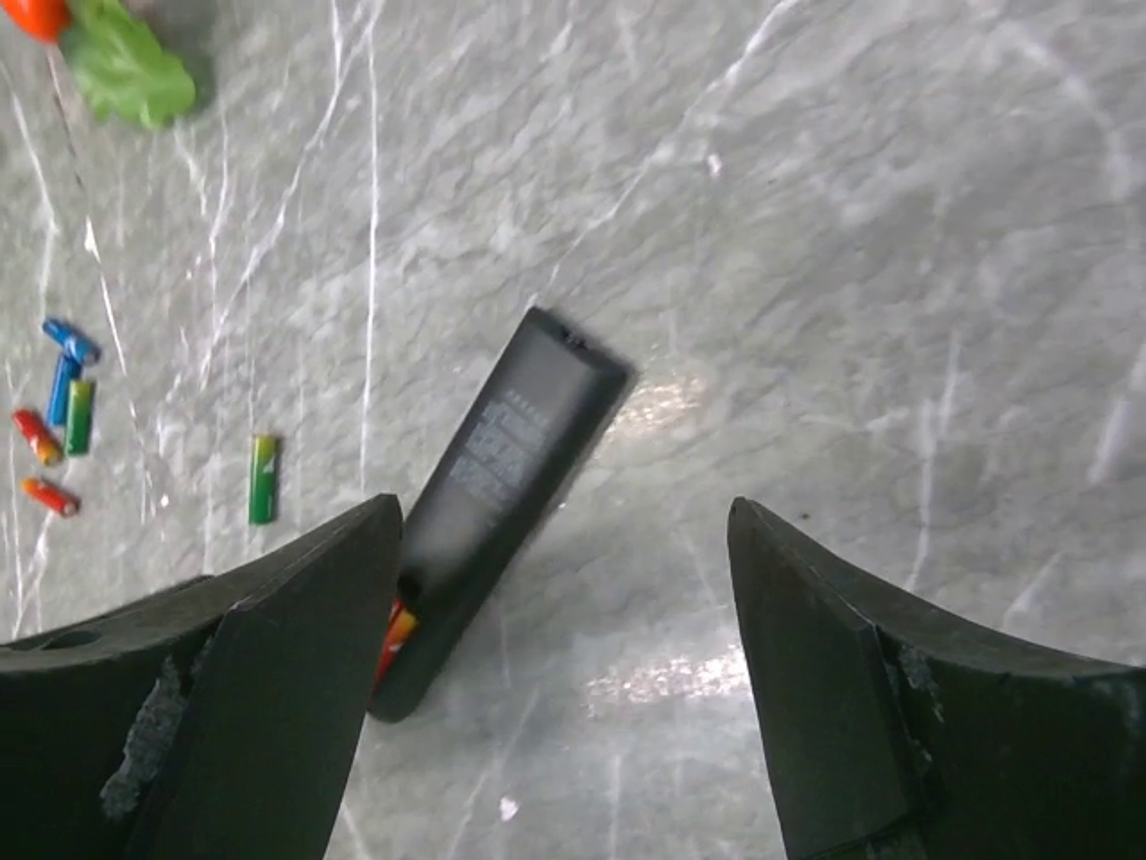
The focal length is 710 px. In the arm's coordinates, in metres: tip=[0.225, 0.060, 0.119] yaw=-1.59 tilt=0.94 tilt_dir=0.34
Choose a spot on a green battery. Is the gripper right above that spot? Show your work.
Green battery: pixel (81, 393)
Going straight down, the gripper lands at: (715, 472)
Gap right in the image ~ -0.368 m
Gap up in the image ~ 0.034 m
Image right, in the arm's axes = (cos(yaw), sin(yaw)) = (cos(-1.59), sin(-1.59)) = (-0.019, -1.000)
Image up, in the arm's axes = (-sin(yaw), cos(yaw)) = (1.000, -0.019)
Move = gap right * image right + gap up * image up = -0.368 * (-0.019, -1.000) + 0.034 * (1.000, -0.019) = (0.041, 0.367) m
Target = tip + move = (0.225, 0.060) + (0.041, 0.367) = (0.266, 0.427) m
Distance to move = sqrt(0.041**2 + 0.367**2) = 0.369 m
Lined up (within 0.02 m)? 0.369 >= 0.02, so no
